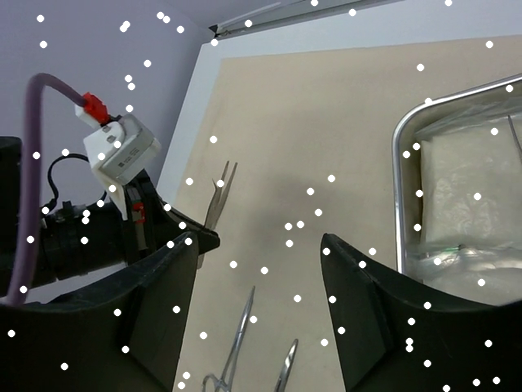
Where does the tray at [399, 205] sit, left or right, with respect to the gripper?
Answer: right
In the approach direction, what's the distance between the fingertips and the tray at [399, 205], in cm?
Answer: 6.9 cm
